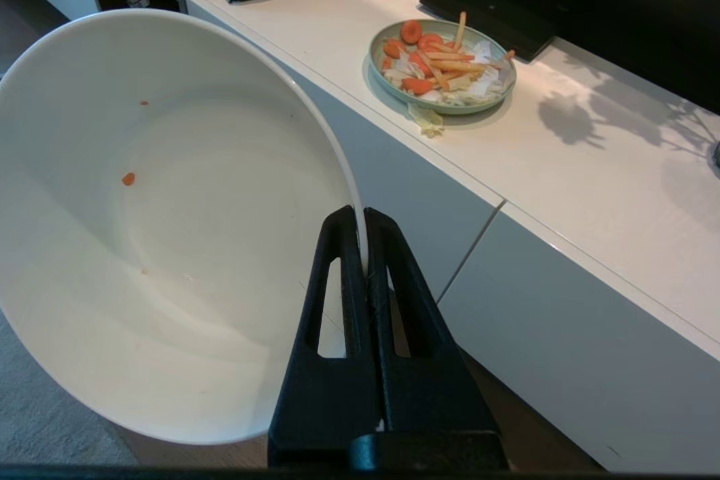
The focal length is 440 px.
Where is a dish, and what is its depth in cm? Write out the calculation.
Position in the image: (484, 86)
Edge pixels: (371, 43), (512, 88)
Size in the image = √((512 - 371)² + (88 - 43)²) = 148 px
Real size ≈ 19.6 cm
Depth = focal length × real size / size in the image = 440 × 19.6 / 148 = 58.3 cm
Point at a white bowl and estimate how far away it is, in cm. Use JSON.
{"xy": [149, 271], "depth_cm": 19.1}
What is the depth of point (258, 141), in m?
0.17
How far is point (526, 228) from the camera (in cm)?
46.5
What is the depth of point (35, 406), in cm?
70.7
